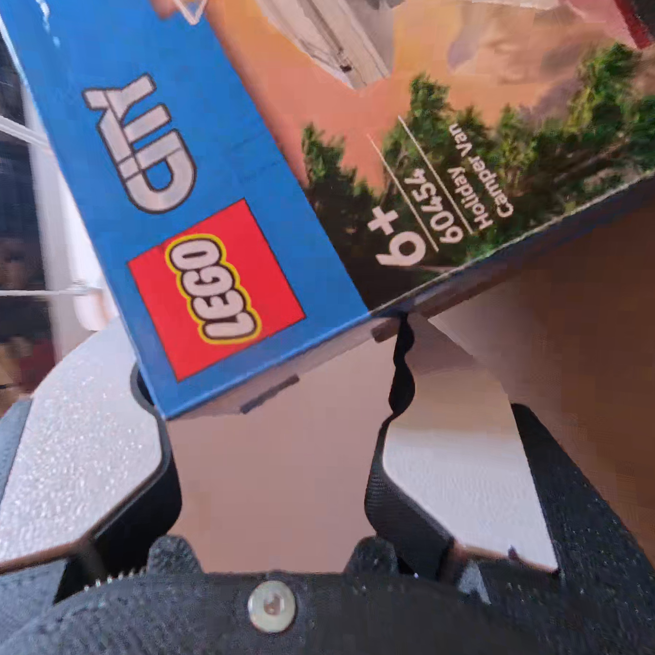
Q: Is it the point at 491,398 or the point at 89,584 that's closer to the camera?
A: The point at 89,584.
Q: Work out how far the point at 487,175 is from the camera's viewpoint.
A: 7.7 cm.
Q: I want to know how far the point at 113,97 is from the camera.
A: 8.1 cm.
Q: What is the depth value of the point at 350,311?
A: 7.8 cm.
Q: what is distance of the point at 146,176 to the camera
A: 8.0 cm.
